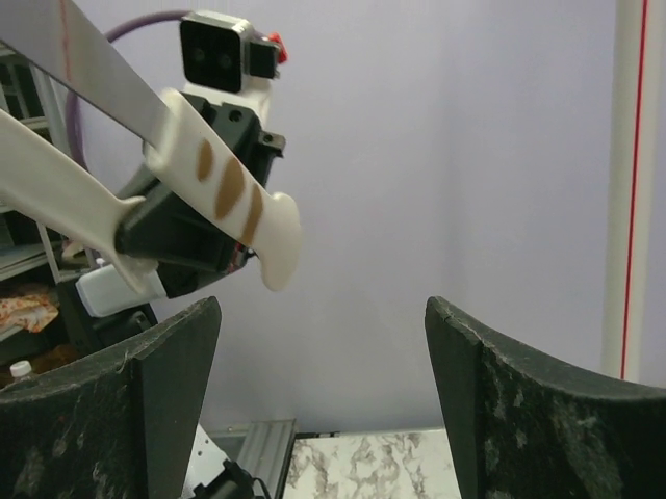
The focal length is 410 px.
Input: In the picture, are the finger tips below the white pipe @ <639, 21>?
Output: Yes.
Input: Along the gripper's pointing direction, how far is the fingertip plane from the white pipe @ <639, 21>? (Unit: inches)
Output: 6.9 in.
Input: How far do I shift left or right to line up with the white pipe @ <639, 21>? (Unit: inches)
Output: 7.3 in to the right.
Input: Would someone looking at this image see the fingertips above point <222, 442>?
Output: Yes.
